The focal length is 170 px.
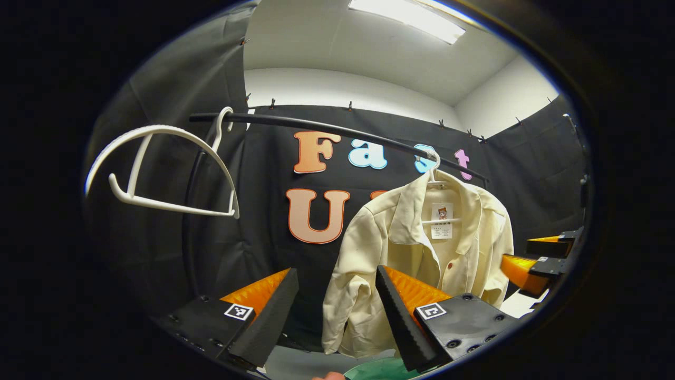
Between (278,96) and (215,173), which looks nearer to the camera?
(215,173)

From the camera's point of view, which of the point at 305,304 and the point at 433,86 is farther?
the point at 433,86

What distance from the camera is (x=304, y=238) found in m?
0.823

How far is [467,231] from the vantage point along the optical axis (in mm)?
284

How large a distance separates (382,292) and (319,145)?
3.037 ft

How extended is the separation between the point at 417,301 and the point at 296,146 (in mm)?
976

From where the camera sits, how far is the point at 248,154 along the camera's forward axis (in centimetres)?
89.6

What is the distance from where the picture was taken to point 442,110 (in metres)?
1.813

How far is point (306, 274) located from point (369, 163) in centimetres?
76.9

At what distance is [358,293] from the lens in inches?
12.12

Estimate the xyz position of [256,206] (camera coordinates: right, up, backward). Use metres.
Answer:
(-0.445, -0.092, -0.845)

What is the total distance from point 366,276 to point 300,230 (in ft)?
1.865

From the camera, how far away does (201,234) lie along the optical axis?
538 mm

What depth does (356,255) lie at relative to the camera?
1.128ft

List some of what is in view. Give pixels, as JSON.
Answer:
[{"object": "cream shirt", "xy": [422, 248]}]

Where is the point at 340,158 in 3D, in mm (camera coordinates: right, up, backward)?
(20, 211, -926)

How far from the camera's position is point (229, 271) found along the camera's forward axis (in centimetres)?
61.1
